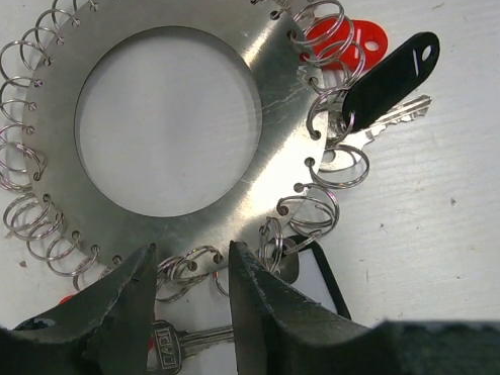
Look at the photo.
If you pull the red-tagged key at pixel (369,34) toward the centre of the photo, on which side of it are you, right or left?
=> Left.
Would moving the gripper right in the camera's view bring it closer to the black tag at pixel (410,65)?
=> Yes.
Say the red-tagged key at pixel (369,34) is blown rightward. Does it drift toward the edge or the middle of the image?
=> The edge.
